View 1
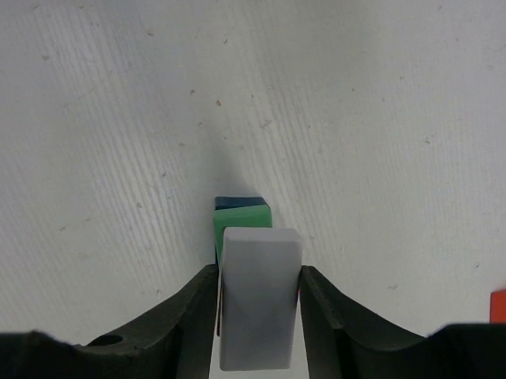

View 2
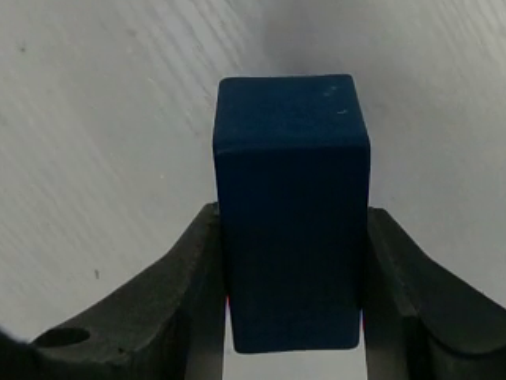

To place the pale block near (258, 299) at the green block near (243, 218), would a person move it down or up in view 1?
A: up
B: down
A
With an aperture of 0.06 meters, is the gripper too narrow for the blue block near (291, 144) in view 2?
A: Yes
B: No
B
